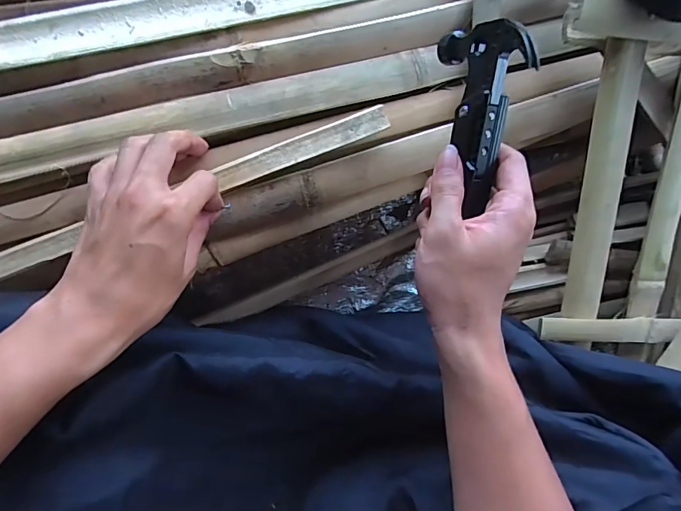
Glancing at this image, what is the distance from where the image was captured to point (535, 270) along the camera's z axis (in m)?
0.450

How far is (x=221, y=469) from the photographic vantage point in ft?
1.086

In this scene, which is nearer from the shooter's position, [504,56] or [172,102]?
[504,56]

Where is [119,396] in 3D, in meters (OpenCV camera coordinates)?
(-0.148, 0.094, 0.274)

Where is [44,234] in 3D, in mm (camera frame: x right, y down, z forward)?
(-231, -17, 316)

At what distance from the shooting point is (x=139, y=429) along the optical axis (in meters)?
0.290

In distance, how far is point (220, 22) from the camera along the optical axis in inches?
12.32

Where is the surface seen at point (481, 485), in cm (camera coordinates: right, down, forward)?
(8.8, 14.6, 27.8)

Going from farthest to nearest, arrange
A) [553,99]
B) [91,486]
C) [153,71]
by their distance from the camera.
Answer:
[553,99]
[153,71]
[91,486]

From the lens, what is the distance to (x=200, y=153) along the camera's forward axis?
0.325m

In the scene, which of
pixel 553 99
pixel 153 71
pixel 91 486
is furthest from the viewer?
pixel 553 99

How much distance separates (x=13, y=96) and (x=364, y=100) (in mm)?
261

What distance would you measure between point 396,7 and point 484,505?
0.363 m

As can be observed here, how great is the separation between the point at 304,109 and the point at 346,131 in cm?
3.8

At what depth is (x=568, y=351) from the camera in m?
0.392

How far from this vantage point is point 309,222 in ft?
1.225

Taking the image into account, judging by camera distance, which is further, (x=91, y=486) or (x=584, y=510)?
(x=584, y=510)

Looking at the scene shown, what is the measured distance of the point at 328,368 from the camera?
0.338 meters

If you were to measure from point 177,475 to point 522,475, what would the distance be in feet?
0.778

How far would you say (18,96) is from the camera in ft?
0.950

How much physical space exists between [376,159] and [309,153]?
0.187 feet

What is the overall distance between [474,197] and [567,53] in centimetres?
18.3

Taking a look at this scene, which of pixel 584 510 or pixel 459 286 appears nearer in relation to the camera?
pixel 459 286
